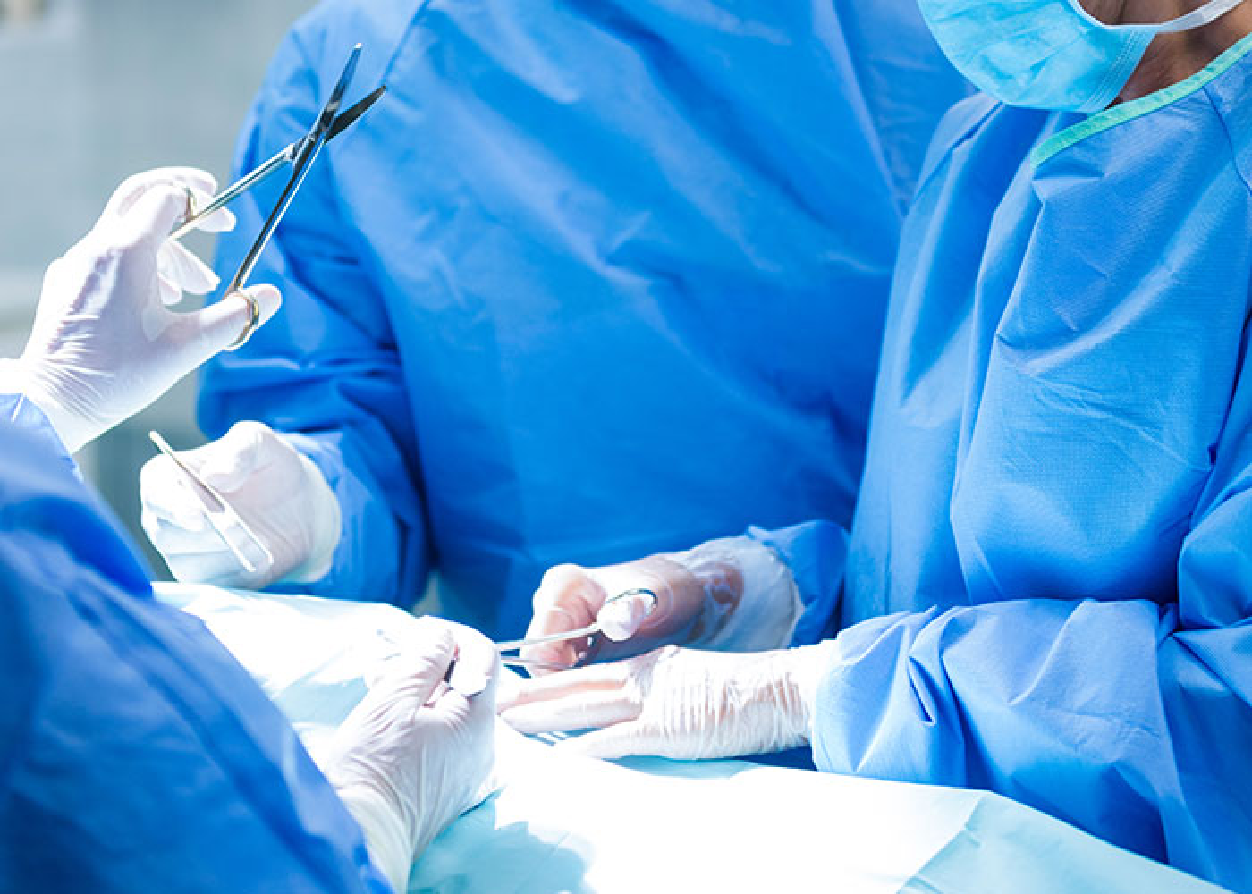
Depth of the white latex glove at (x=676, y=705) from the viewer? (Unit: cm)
111.9

